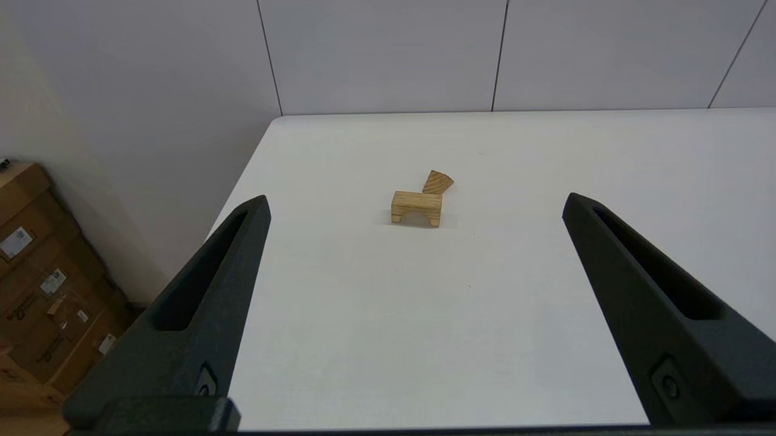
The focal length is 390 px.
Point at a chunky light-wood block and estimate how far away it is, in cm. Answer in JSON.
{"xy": [410, 201], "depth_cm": 47.9}
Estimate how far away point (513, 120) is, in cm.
70.3
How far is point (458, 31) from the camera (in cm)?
63.7
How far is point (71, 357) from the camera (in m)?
1.003
